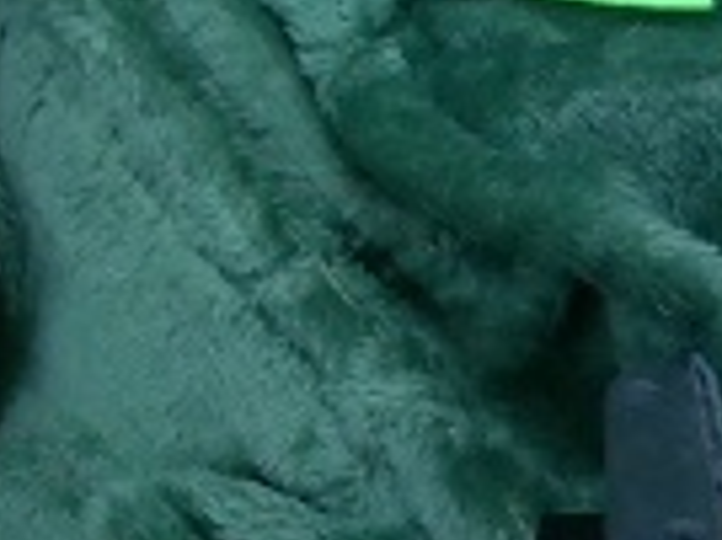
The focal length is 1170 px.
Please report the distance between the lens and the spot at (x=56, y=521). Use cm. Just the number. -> 14.3
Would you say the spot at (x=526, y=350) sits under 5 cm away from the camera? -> No.
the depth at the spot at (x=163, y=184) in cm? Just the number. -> 12.4
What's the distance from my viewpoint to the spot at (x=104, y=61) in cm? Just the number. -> 12.7
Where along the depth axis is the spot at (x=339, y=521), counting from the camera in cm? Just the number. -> 11.1
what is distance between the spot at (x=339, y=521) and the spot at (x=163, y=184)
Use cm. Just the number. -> 3.8
